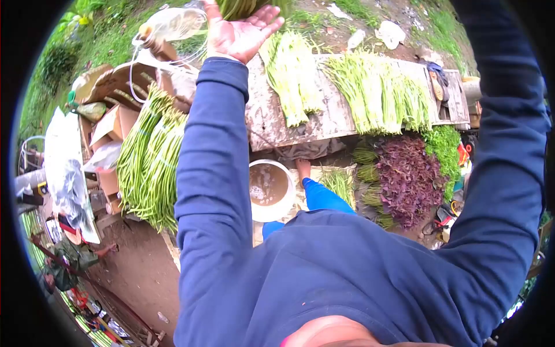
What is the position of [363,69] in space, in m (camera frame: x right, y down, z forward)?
(0.388, -0.520, 0.741)

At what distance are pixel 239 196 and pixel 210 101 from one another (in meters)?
0.137

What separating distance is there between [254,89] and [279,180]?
574mm

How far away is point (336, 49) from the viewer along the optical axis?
1.160 m

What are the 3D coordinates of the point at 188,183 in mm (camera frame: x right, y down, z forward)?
(-130, 16, 206)

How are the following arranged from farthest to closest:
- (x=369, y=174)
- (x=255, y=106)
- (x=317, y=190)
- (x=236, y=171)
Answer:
(x=369, y=174) → (x=317, y=190) → (x=255, y=106) → (x=236, y=171)

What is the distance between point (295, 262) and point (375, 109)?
0.858 m

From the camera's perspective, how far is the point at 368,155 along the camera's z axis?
1.190 metres

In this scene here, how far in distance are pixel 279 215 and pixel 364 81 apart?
2.983 ft

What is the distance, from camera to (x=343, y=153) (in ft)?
4.286

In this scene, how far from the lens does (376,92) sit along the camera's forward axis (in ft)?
2.536

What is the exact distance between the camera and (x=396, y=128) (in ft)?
2.826

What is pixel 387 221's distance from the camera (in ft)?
4.491

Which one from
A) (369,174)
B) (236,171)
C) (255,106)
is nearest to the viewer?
(236,171)

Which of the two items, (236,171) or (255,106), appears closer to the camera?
(236,171)

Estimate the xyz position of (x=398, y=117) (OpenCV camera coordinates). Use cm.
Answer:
(65.1, -31.7, 85.3)

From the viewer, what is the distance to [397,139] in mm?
1006

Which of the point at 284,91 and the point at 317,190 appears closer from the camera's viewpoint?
the point at 284,91

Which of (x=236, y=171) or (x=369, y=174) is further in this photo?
(x=369, y=174)

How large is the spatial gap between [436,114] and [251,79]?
1334mm

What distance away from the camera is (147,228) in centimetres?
114.1

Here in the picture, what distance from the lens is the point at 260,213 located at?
1.095 meters

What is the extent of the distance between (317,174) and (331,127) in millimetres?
464
